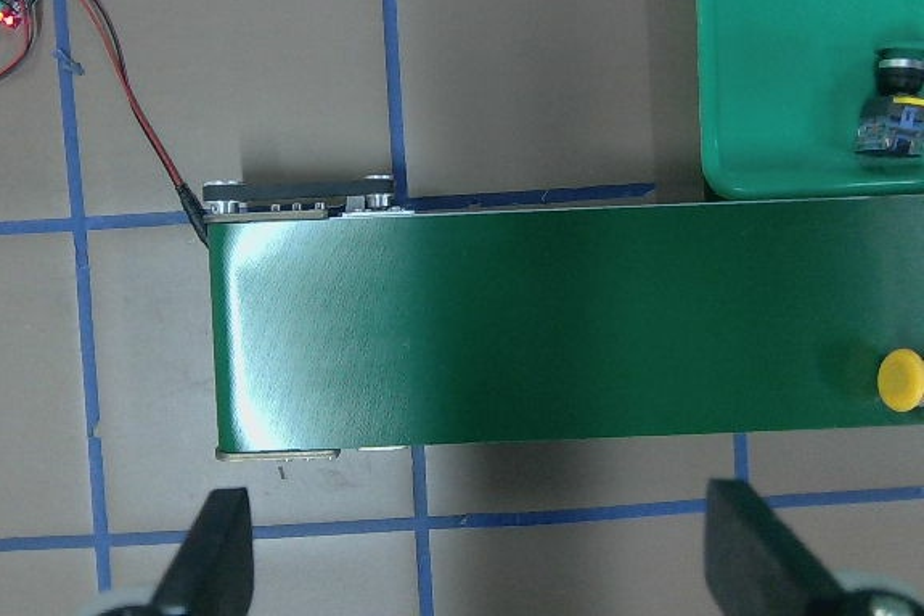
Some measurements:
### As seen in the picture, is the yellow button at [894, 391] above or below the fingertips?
above

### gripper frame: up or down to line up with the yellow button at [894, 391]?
down

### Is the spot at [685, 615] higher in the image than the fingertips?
no

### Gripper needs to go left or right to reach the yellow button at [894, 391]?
right

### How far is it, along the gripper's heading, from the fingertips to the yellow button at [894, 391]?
30.2 centimetres

